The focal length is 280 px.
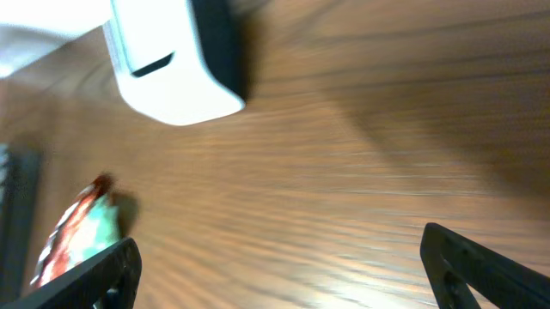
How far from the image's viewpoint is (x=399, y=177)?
0.158m

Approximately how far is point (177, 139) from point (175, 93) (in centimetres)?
8.8

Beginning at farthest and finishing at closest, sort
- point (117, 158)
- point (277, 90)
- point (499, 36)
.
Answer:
point (117, 158) > point (277, 90) > point (499, 36)

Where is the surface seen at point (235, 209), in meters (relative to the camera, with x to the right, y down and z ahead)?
(-0.030, 0.045, 0.224)

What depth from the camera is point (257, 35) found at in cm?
23.3

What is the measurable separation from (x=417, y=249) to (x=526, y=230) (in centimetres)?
4.7

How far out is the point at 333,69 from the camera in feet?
0.622

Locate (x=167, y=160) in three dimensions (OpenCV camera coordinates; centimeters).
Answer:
(-10.6, 0.8, 28.1)

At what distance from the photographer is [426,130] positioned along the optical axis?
153 mm

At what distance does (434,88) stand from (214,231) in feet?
0.622

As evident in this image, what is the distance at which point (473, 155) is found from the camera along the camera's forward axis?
140 millimetres

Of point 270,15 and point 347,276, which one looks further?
point 270,15

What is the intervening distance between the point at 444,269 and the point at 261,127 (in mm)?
158

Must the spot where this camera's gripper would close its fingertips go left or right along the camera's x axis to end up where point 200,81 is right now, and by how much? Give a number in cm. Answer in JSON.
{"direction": "left", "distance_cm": 4.7}

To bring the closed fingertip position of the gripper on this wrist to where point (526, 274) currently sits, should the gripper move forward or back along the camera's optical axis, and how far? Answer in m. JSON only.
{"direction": "back", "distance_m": 0.034}

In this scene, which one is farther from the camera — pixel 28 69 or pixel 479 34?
pixel 28 69

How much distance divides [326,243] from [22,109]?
2.310ft

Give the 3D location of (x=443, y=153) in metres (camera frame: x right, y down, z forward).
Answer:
(0.091, 0.000, 0.148)

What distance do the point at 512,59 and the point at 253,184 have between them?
0.170 metres

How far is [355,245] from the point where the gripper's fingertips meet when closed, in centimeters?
9.1

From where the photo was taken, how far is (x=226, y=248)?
224 mm

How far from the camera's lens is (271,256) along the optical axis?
20.0cm

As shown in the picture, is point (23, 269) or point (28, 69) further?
point (28, 69)

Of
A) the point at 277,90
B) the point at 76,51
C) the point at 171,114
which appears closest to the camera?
the point at 277,90

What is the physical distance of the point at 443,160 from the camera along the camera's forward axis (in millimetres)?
147

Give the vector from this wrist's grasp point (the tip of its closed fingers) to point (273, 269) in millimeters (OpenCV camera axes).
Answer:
(1, 48, 103)

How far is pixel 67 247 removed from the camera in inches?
13.38
